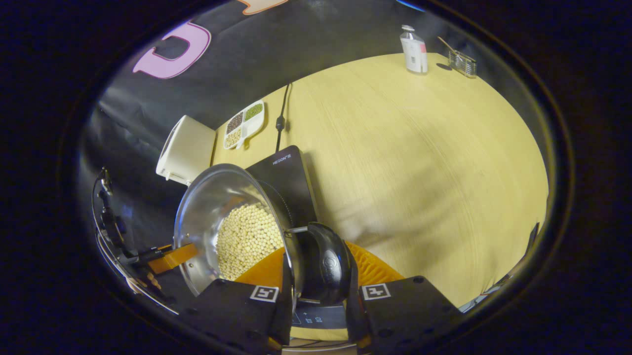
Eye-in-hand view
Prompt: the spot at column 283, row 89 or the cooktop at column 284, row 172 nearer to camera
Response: the cooktop at column 284, row 172

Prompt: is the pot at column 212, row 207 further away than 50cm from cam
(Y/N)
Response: N

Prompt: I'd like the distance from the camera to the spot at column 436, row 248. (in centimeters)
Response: 15.8cm

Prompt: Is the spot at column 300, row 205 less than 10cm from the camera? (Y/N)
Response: N

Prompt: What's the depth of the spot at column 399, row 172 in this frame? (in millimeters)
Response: 218mm

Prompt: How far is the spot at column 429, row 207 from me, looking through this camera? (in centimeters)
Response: 18.2cm

